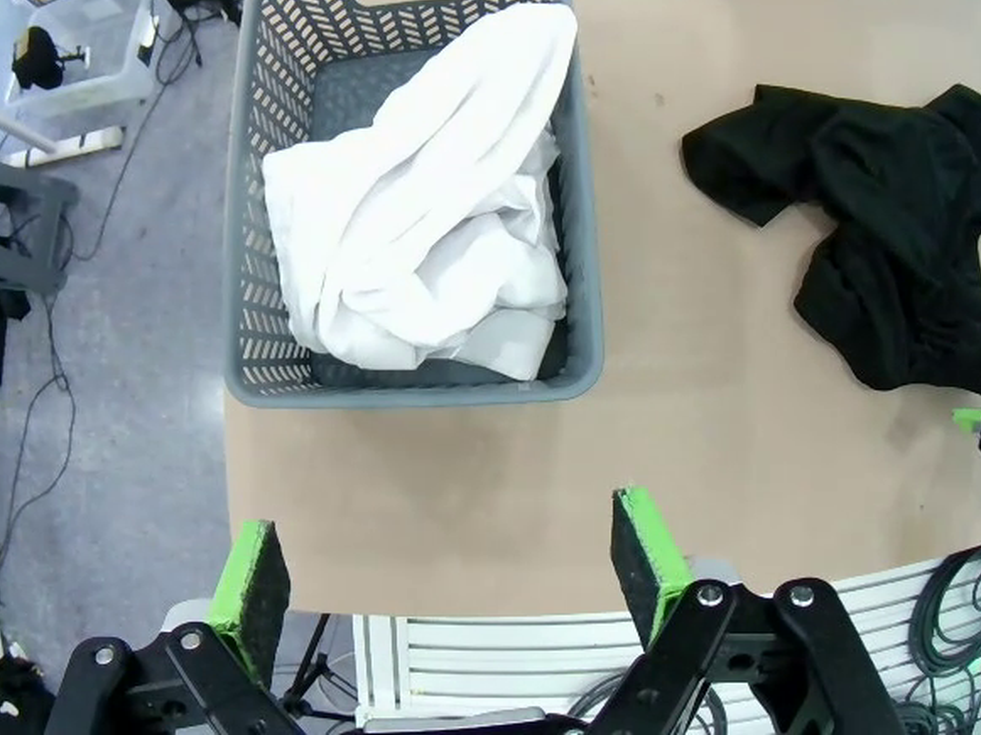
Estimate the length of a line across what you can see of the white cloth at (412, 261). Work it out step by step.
Physical span ≈ 19.0 cm
Edge pixels: (409, 369), (420, 69)
Span in the image = sqrt((420 - 409)^2 + (369 - 69)^2) = 300 px
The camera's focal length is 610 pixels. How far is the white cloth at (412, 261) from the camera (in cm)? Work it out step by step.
Depth = focal length * physical span / span in the image = 610 * 19.0 / 300 = 38.6 cm
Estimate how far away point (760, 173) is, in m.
0.41
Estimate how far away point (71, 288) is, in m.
1.50
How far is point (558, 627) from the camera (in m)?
0.57
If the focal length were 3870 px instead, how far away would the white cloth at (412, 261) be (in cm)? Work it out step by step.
Depth = focal length * physical span / span in the image = 3870 * 19.0 / 300 = 245.1 cm
